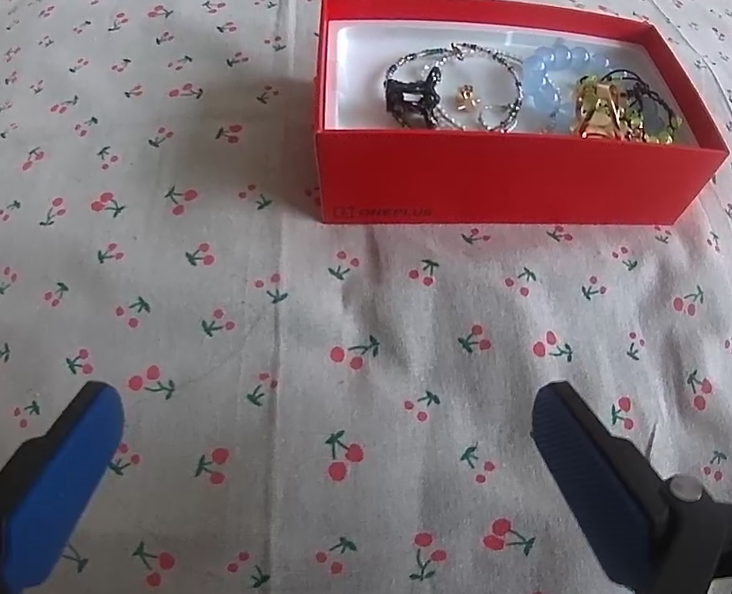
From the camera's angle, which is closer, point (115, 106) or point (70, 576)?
point (70, 576)

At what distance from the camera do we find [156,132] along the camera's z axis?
21.3 centimetres

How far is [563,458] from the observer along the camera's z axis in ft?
0.32

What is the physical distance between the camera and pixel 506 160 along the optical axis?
0.17m

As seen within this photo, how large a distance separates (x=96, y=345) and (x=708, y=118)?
10.98 inches

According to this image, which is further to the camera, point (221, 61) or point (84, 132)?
point (221, 61)

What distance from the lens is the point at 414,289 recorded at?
0.628 feet

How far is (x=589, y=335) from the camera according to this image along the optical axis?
18.5 cm

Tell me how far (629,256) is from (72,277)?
0.804ft

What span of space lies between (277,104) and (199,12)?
0.10m

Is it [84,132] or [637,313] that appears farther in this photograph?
[84,132]

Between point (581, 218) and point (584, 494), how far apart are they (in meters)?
0.15

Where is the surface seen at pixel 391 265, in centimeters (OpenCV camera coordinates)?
(1.0, -1.3, 19.6)

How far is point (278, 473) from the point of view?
158mm

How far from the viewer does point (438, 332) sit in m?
0.18

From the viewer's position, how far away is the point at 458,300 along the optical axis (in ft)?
0.62

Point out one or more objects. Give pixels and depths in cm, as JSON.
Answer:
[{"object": "cherry-print bedspread", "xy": [265, 323], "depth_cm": 18.0}]

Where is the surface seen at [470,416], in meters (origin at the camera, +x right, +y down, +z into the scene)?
(0.038, 0.044, 0.172)
